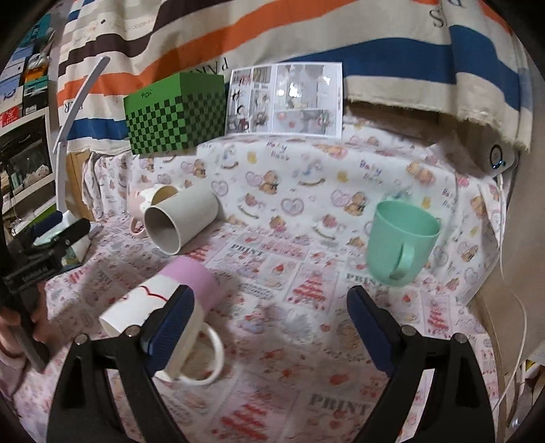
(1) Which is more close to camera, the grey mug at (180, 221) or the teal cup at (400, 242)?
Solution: the teal cup
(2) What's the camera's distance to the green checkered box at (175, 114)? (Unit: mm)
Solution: approx. 272 millimeters
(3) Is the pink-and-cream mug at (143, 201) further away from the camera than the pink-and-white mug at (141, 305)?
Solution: yes
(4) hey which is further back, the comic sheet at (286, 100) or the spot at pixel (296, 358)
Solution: the comic sheet at (286, 100)
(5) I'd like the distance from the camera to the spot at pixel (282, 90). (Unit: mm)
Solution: approx. 329 millimeters
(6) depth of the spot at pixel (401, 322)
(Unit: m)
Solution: approx. 0.18 meters
